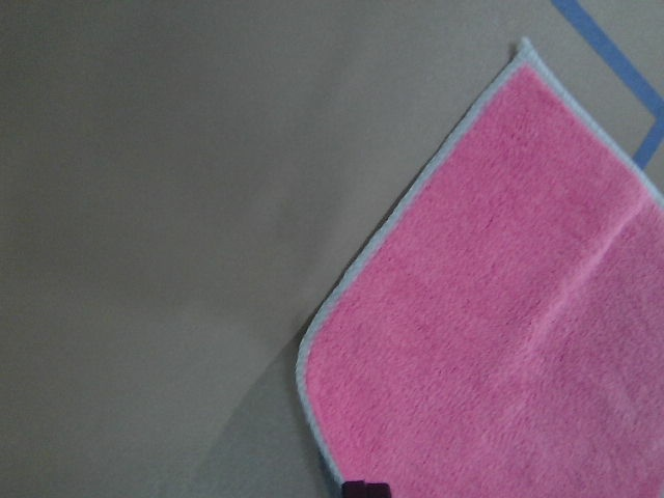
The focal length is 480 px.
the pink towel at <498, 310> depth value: 0.23 m
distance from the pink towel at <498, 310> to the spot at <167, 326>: 0.15 m
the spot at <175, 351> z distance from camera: 0.20 m
